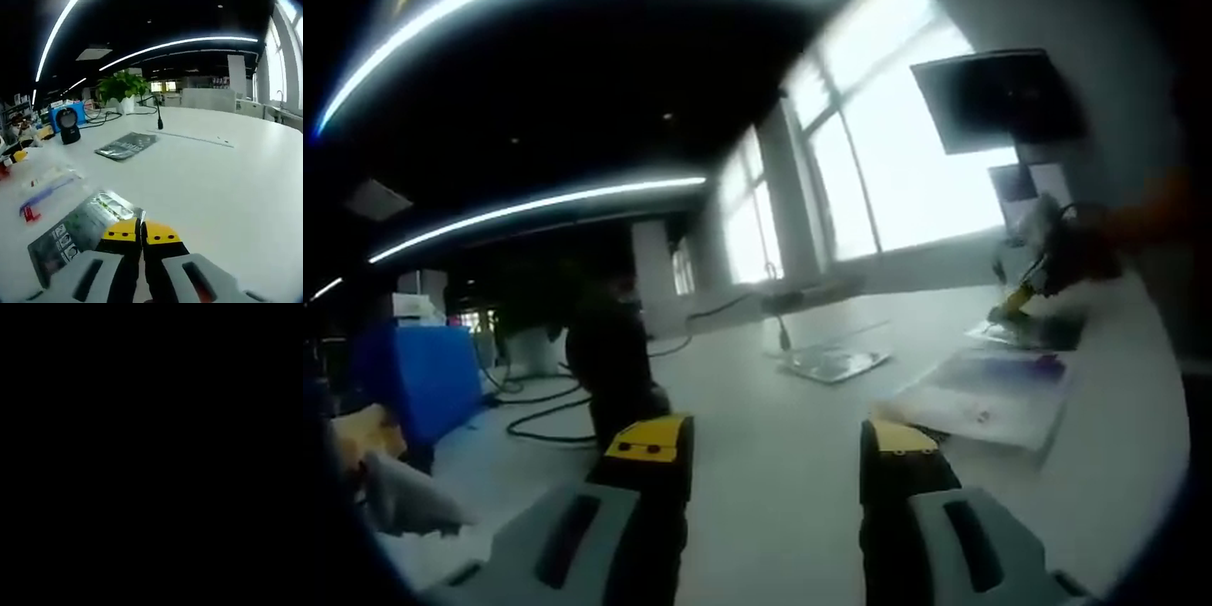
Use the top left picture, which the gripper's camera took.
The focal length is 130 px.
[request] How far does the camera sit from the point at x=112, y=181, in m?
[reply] 0.220
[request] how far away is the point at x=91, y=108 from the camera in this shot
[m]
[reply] 1.330
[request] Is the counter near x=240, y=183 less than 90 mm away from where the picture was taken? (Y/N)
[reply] N
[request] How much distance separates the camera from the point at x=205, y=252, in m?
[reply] 0.098
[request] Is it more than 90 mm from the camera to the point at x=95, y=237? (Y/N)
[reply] Y
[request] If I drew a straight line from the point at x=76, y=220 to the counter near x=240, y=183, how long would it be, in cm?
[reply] 25.0
